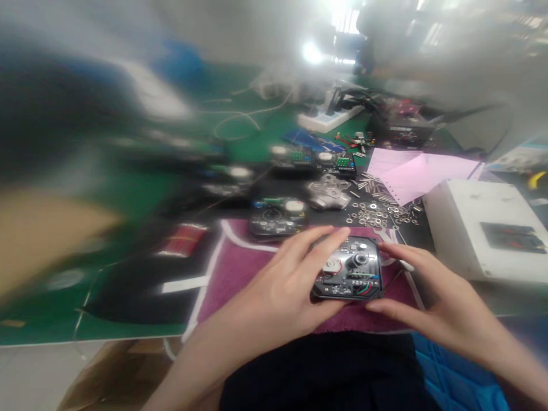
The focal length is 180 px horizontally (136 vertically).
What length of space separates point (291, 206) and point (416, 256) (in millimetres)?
173

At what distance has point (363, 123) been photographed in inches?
21.81

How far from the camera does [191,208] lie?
0.34 metres

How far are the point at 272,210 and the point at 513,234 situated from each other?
0.33 metres

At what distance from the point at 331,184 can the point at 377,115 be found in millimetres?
328

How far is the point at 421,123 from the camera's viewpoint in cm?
34.0

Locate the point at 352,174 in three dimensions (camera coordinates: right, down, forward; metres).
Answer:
(0.148, -0.079, 0.319)

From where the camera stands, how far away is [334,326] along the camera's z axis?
0.671 ft

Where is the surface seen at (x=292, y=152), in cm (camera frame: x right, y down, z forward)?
(3.5, -12.9, 33.4)

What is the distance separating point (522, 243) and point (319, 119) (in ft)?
1.70

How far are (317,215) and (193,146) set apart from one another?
0.29m

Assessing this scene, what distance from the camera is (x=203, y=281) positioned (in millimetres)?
265

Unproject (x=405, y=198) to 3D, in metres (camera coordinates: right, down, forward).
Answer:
(0.251, -0.018, 0.294)

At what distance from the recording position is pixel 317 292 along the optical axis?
7.33 inches

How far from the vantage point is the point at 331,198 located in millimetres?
294

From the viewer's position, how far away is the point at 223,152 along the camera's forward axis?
38.5cm

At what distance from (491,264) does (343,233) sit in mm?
186

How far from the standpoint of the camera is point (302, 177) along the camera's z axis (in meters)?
0.46
